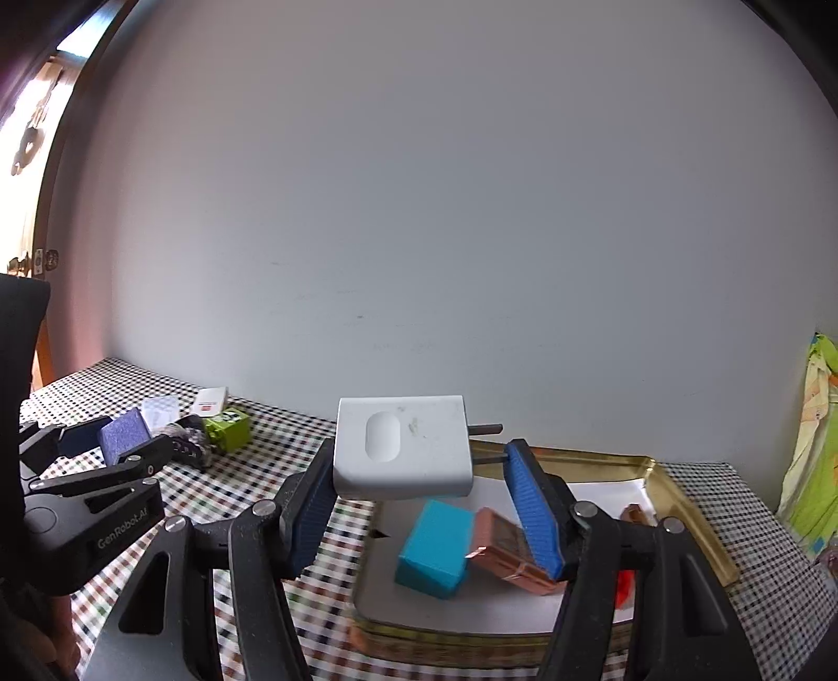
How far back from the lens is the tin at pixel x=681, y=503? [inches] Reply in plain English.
8.2 inches or so.
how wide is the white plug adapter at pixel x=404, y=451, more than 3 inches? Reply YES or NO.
NO
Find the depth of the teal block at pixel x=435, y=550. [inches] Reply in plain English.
Roughly 6.9 inches from the viewpoint.
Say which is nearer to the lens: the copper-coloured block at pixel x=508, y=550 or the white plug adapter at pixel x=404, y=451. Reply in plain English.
The white plug adapter, I think.
